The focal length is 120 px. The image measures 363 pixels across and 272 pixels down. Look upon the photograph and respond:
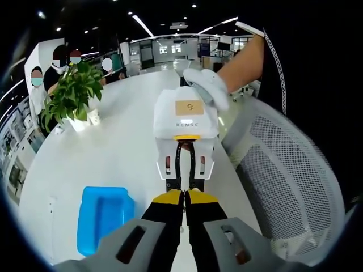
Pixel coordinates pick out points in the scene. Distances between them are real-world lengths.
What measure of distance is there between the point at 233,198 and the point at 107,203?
290 mm

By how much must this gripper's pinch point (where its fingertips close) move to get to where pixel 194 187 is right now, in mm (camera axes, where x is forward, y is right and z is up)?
(51, 11, -17)

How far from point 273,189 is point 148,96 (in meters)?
0.730

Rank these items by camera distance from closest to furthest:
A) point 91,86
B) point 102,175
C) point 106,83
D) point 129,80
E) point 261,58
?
point 261,58, point 102,175, point 91,86, point 129,80, point 106,83

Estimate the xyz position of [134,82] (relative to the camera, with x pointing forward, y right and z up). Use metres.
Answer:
(1.053, -0.501, 0.550)

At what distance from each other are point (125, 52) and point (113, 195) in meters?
5.898

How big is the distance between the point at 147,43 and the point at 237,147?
5922mm

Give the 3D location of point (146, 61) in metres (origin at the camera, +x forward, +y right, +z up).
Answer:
(4.598, -1.774, 3.477)

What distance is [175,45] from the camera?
4296 millimetres

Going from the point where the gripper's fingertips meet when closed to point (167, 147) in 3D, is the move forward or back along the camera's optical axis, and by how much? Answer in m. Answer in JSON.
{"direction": "forward", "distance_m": 0.054}

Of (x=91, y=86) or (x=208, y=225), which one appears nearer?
(x=208, y=225)

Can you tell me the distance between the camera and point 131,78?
4.174ft

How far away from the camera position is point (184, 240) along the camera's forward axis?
160 mm

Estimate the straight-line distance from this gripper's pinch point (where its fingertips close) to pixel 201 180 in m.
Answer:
0.056

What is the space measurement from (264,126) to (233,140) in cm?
10.4

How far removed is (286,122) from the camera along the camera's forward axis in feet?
0.598

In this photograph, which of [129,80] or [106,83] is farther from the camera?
[106,83]

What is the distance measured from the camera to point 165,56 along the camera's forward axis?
4.594 metres

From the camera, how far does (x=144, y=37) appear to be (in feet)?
12.420

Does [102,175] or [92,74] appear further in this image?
[92,74]

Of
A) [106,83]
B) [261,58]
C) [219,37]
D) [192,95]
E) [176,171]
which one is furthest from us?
[219,37]

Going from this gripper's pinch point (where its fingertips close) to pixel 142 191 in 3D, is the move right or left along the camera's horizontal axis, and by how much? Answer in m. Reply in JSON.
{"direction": "left", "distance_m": 0.099}

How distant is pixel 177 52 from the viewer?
14.822ft

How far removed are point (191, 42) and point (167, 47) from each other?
1.112m

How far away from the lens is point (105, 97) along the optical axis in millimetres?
821

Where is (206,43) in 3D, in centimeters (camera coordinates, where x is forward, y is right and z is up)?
(416.9, 99.8, 424.6)

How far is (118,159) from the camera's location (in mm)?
316
